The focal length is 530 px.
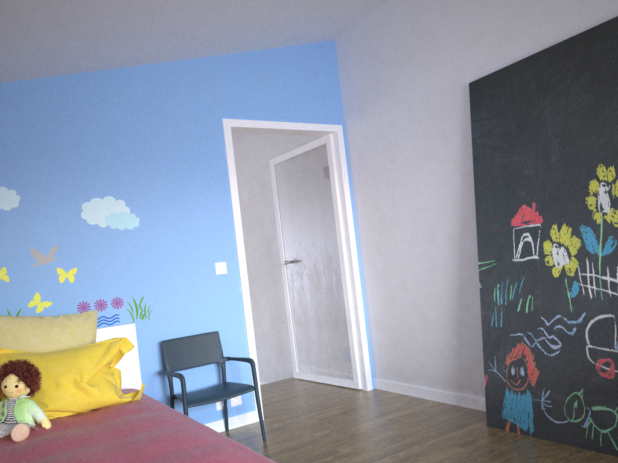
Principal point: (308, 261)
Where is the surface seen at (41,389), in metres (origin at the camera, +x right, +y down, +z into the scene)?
(-1.20, 0.58, 2.39)

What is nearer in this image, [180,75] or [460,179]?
[460,179]

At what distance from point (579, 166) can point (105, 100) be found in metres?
2.74

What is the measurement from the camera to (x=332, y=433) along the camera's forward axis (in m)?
3.27

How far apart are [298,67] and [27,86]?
1914mm

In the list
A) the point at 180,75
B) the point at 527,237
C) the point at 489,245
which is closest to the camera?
the point at 527,237

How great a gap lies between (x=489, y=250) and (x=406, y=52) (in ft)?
5.03

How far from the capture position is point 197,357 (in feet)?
11.3

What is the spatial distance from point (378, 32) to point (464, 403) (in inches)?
105

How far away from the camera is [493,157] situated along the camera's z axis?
3.04m

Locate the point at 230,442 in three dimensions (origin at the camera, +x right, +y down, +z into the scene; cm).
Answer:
(-28, 65, 192)

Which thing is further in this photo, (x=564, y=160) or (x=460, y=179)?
(x=460, y=179)

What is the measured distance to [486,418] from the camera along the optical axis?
10.1 feet

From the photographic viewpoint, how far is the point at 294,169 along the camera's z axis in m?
4.75

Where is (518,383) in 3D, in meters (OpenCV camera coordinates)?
(1.14, 0.67, 2.89)

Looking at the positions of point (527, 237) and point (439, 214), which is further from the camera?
point (439, 214)

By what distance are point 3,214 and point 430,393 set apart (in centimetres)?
292

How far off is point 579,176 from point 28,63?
9.59ft

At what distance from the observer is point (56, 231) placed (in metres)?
3.13

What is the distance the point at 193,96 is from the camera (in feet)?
11.9

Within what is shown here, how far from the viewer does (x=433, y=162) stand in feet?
11.6

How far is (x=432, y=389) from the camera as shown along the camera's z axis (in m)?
3.74

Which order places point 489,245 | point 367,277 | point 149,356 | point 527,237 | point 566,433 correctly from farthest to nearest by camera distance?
point 367,277 > point 149,356 > point 489,245 > point 527,237 > point 566,433
